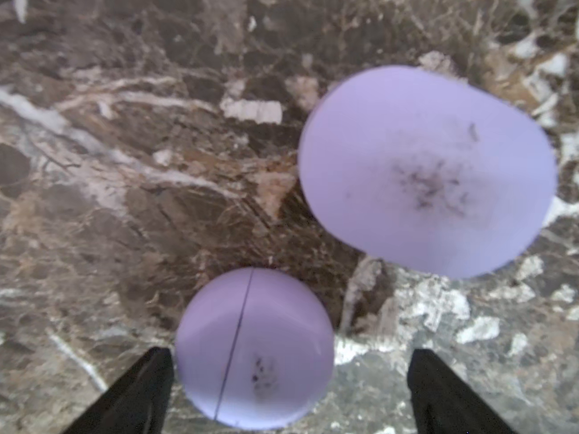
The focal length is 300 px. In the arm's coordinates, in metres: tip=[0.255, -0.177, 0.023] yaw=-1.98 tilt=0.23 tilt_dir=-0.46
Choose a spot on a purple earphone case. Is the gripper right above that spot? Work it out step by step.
Purple earphone case: at (255, 350)
Spot straight below the gripper: (290, 364)
Gap right in the picture ≈ -0.011 m
Gap up in the picture ≈ 0.012 m
Picture right, in the arm's axes = (cos(yaw), sin(yaw)) = (cos(-1.98), sin(-1.98)) = (-0.398, -0.917)
Picture up, in the arm's axes = (-sin(yaw), cos(yaw)) = (0.917, -0.398)
Move = gap right × picture right + gap up × picture up = -0.011 × (-0.398, -0.917) + 0.012 × (0.917, -0.398) = (0.015, 0.005) m
Target = tip + move = (0.255, -0.177) + (0.015, 0.005) = (0.270, -0.172) m
Length of the move = √(0.015² + 0.005²) = 0.016 m
Lined up (within 0.02 m)? 0.016 < 0.02, so yes
